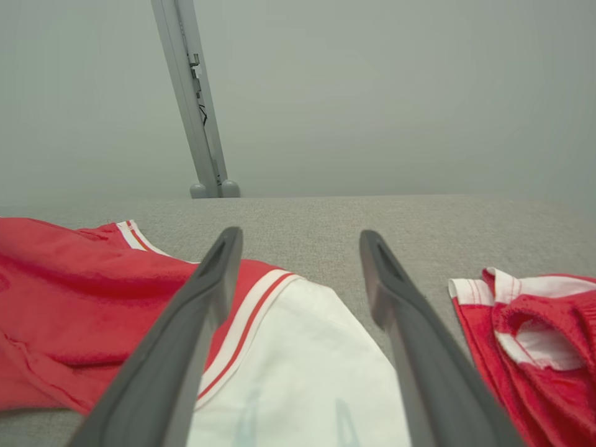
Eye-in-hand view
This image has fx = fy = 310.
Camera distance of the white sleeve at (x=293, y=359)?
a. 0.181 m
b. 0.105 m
a.
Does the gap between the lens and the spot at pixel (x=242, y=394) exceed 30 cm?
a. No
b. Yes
a.
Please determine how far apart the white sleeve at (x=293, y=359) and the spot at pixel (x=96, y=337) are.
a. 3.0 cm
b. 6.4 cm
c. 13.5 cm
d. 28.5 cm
c.
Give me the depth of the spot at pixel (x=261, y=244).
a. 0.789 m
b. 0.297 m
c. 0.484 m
b.
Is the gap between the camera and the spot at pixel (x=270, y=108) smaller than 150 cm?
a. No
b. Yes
b.
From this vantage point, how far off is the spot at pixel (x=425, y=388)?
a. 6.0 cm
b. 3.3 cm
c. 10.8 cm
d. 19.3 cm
a.
